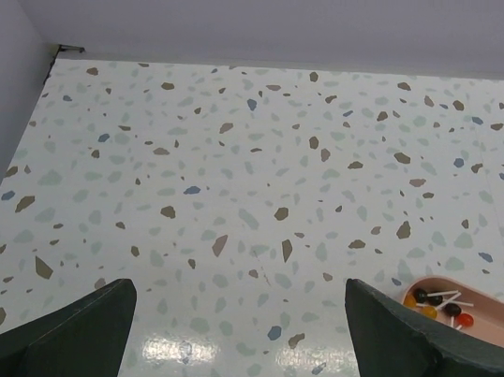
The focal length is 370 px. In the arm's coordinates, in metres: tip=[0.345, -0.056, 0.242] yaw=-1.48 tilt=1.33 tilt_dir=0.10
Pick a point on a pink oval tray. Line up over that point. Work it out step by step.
Pink oval tray: pixel (501, 325)
Where the gripper would land: (251, 364)
Gap right in the image ≈ 0.250 m
Gap up in the image ≈ 0.035 m
Image right, in the arm's axes = (cos(yaw), sin(yaw)) = (cos(-1.48), sin(-1.48)) = (0.091, -0.996)
Image up, in the arm's axes = (-sin(yaw), cos(yaw)) = (0.996, 0.091)
Move = gap right * image right + gap up * image up = 0.250 * (0.091, -0.996) + 0.035 * (0.996, 0.091) = (0.058, -0.246) m
Target = tip + move = (0.345, -0.056) + (0.058, -0.246) = (0.403, -0.302) m
Distance to move = sqrt(0.058^2 + (-0.246)^2) = 0.253 m
Already lined up (within 0.02 m)? 0.253 >= 0.02, so no
